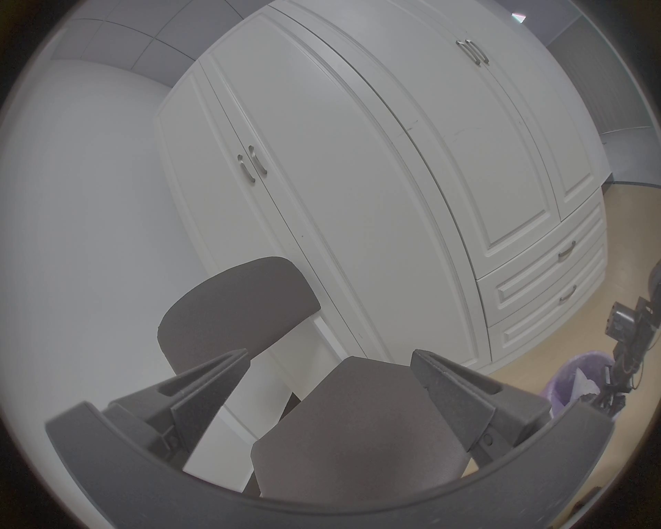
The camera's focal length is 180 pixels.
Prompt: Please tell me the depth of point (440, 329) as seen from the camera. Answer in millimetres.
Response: 472 mm.

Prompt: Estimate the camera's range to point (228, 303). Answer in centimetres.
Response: 36.2 cm.

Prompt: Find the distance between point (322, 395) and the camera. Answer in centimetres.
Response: 36.2 cm.

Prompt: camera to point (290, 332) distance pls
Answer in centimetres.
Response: 58.7 cm.

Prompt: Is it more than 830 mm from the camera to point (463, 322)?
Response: No.

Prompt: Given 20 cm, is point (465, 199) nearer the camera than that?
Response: No.

